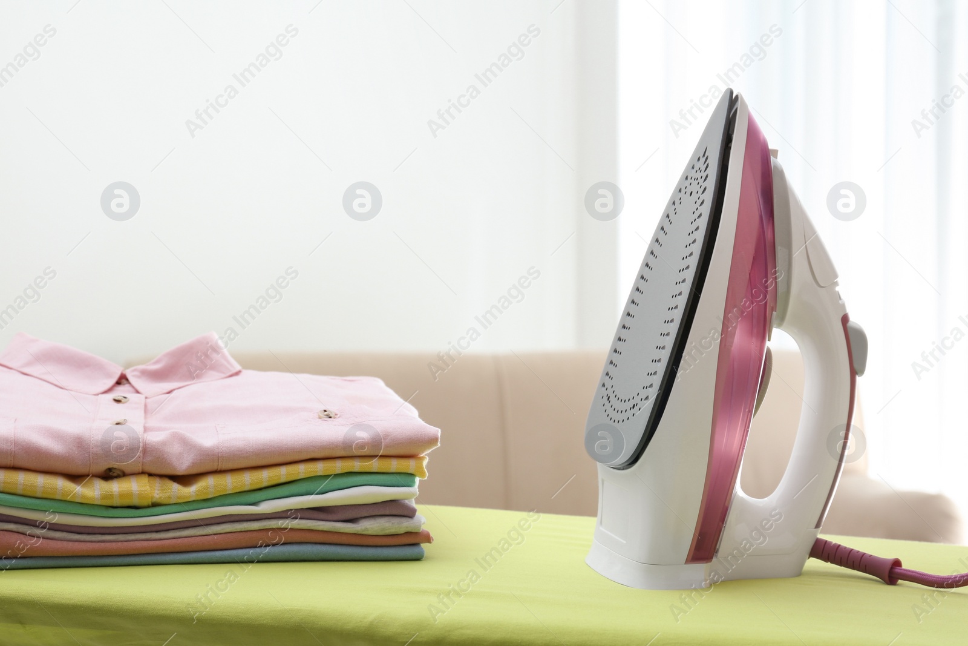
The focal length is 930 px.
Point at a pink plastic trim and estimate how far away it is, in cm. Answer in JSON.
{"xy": [740, 340], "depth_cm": 53.6}
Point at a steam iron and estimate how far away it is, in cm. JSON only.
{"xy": [720, 377], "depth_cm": 53.0}
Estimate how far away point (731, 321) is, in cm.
52.8
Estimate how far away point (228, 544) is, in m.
0.551
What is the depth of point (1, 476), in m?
0.514
